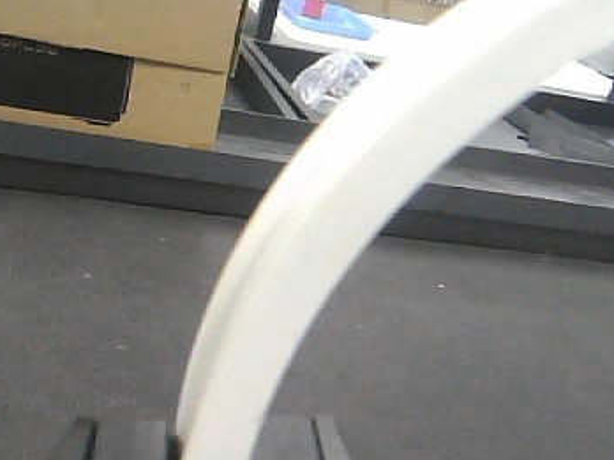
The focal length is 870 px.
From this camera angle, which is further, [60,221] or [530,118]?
[530,118]

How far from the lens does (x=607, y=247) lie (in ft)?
3.847

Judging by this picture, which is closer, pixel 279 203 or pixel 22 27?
pixel 279 203

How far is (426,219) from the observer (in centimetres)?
107.5

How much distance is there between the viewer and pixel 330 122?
0.337ft

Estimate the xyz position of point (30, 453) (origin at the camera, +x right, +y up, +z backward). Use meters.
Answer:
(-0.184, -0.150, -0.565)

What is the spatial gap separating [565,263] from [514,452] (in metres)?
0.446

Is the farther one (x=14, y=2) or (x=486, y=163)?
(x=486, y=163)

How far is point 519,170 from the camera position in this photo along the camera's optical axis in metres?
1.398

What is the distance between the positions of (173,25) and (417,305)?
1.271 feet

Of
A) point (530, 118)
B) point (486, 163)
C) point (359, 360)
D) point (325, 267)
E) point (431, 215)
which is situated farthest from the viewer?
point (530, 118)

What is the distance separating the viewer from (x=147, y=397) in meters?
0.655

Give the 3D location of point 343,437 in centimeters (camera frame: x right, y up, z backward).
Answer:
(2.7, -16.1, -68.6)

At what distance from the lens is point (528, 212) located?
110.3 centimetres

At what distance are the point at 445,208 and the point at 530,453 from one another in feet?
1.268

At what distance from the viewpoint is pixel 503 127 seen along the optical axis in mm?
1742

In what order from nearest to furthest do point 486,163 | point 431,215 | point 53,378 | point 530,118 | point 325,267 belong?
point 325,267 → point 53,378 → point 431,215 → point 486,163 → point 530,118

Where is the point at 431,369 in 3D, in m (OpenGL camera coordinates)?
(0.111, -0.127, -0.818)

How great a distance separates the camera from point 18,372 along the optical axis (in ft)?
2.085

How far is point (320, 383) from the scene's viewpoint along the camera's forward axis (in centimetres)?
74.4

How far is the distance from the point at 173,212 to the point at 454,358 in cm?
33.8

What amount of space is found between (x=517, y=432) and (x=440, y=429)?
7.4 centimetres

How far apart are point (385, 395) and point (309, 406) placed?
79mm
